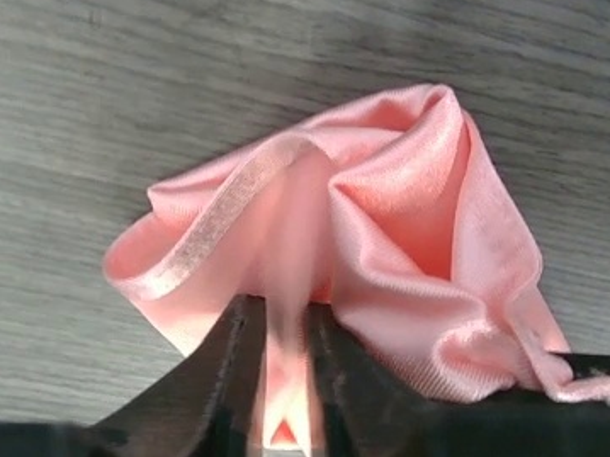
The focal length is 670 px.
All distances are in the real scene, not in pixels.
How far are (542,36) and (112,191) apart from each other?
0.10 metres

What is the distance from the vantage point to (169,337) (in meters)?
0.16

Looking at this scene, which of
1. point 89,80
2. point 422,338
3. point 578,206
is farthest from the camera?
point 578,206

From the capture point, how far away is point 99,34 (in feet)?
0.42

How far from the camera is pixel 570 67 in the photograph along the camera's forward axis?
0.14m

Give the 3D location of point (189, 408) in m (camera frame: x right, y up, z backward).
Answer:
(-0.015, -0.024, -0.087)

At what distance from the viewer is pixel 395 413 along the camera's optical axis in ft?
0.28

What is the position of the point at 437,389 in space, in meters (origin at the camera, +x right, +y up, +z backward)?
(0.021, -0.025, -0.104)

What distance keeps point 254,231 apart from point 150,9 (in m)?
0.05

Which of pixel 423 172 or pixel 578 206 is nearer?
pixel 423 172

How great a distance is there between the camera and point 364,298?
11.8 centimetres

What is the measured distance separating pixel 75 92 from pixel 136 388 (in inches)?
3.07

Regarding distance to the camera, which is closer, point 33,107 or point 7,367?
point 33,107

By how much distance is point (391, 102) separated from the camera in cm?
13.3

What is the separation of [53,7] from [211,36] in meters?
0.03

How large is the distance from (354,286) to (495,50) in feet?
0.19

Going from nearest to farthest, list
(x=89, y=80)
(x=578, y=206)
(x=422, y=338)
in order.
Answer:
1. (x=422, y=338)
2. (x=89, y=80)
3. (x=578, y=206)

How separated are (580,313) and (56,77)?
136 mm

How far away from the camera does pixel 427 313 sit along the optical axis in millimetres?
109

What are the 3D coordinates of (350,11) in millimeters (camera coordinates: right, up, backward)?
(9, 42, -131)

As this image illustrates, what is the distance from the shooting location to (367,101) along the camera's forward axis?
0.13m

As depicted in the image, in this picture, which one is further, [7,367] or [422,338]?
[7,367]

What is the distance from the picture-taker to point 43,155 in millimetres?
140
